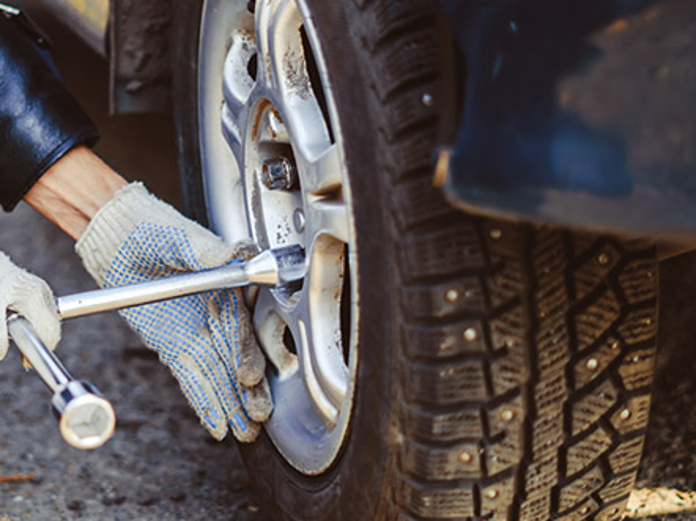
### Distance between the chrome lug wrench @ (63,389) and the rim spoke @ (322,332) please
211 mm

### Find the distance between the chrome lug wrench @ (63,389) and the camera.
941 mm

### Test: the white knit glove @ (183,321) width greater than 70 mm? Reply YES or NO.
YES

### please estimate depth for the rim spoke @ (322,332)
1061 mm

